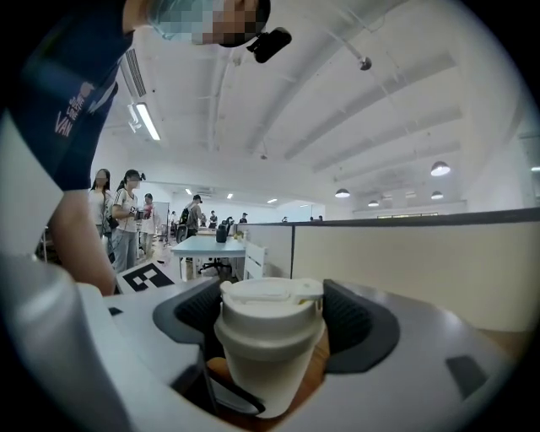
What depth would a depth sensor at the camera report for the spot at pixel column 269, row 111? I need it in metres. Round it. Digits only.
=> 2.5
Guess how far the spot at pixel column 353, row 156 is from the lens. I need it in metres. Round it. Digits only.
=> 3.6
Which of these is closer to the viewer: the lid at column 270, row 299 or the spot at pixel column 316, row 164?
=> lid at column 270, row 299
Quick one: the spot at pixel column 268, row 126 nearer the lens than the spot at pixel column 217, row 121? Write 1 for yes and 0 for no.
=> 0
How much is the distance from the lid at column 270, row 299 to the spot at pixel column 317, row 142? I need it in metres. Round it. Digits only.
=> 4.4
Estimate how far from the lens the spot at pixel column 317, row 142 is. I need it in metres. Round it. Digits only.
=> 3.5
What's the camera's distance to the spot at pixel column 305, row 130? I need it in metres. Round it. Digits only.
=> 3.1
